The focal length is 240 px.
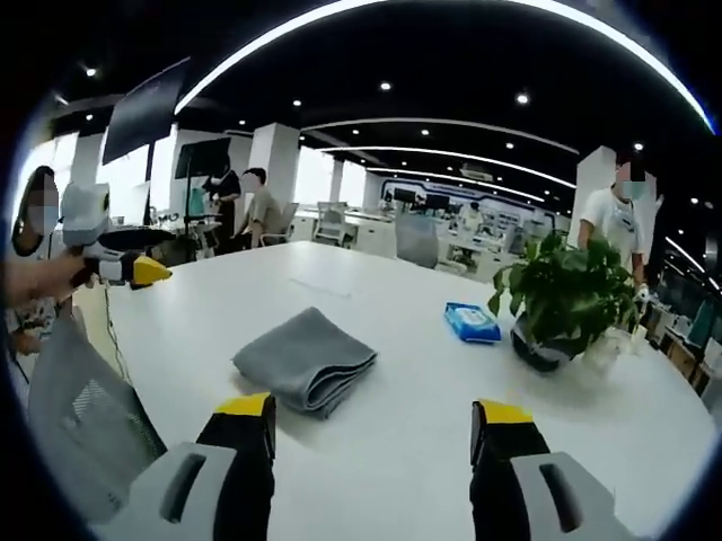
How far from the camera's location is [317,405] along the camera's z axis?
0.266m

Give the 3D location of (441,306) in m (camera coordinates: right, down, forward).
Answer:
(0.221, 0.055, 0.717)

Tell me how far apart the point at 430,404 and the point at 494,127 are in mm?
4327

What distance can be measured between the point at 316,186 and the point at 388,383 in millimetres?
5818

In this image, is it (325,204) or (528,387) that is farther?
(325,204)

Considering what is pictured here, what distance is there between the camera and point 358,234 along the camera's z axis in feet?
10.083

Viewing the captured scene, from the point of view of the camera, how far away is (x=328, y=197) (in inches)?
220.25

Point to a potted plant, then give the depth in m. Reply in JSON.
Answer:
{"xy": [564, 307], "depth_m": 0.337}

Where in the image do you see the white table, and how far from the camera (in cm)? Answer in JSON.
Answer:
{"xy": [395, 338], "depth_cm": 50.4}

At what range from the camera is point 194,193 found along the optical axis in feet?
4.789

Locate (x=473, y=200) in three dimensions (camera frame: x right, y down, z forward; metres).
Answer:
(2.455, -2.112, 5.042)

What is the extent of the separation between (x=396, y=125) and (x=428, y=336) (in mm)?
4703

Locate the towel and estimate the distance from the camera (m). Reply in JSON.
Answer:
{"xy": [305, 361], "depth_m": 0.322}

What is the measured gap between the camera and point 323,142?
4.873m

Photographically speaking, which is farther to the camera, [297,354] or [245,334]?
[245,334]

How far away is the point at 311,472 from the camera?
19.4 cm

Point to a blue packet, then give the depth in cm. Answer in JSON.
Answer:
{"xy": [470, 321], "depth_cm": 55.1}

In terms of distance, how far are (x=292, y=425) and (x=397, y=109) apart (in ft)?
14.071

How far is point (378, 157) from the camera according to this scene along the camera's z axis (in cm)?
527.9

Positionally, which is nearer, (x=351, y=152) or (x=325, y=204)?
(x=325, y=204)

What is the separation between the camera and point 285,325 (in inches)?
15.76
